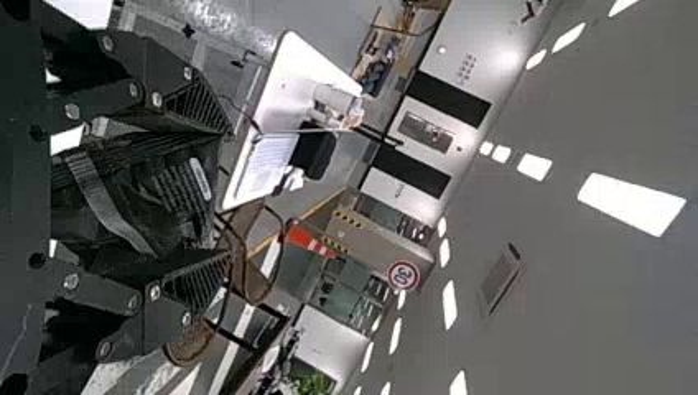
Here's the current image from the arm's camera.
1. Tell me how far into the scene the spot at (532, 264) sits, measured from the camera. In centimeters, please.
It's roughly 357.6 centimeters from the lens.
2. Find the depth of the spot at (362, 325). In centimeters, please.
Approximately 1037.7 centimeters.
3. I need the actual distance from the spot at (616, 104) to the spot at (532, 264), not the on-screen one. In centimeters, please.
Around 182.6 centimeters.
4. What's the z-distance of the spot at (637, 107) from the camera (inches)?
It's roughly 123.8 inches from the lens.
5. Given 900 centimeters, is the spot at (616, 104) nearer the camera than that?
yes
